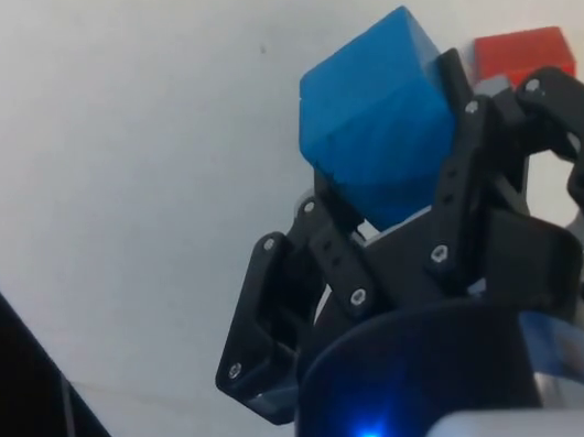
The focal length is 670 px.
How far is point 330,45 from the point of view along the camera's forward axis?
41.6cm

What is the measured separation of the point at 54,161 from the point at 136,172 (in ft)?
0.195

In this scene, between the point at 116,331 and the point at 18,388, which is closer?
the point at 116,331

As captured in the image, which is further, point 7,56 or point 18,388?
point 18,388

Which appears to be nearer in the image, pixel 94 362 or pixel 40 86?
pixel 40 86

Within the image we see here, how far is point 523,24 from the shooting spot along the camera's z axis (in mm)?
395

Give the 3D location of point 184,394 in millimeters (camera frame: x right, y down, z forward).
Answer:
(-104, 171, 657)

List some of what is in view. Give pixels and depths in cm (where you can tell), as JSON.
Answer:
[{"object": "blue cube", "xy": [377, 117]}, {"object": "red cube", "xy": [522, 54], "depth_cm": 37.7}]

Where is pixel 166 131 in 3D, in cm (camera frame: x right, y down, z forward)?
(-8.7, -6.1, 47.1)

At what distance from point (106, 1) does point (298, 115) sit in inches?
5.40

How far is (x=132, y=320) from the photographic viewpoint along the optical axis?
0.598m

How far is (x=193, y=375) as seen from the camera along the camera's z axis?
2.091 ft

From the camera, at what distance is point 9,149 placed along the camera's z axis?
49.7 cm

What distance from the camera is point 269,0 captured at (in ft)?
1.324

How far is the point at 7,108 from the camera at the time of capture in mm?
475

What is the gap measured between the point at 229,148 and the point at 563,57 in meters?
0.225

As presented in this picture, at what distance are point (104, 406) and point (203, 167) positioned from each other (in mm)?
323

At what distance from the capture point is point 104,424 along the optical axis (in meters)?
0.702
